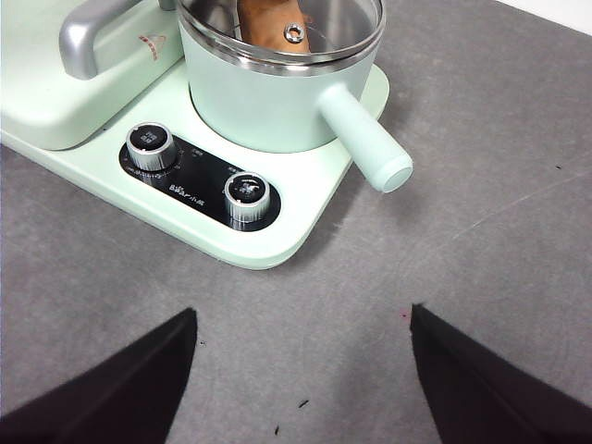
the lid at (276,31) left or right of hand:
Left.
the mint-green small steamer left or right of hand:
Left.
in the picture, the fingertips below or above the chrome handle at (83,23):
Below.
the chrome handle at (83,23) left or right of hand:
Left.
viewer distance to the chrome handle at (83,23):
30.3cm.
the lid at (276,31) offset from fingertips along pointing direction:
23.7cm.
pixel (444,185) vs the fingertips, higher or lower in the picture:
Higher.
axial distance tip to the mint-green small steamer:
20.6cm.
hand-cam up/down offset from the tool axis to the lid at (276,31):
Up 9.0cm.
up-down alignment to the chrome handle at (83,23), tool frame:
Up 9.6cm.
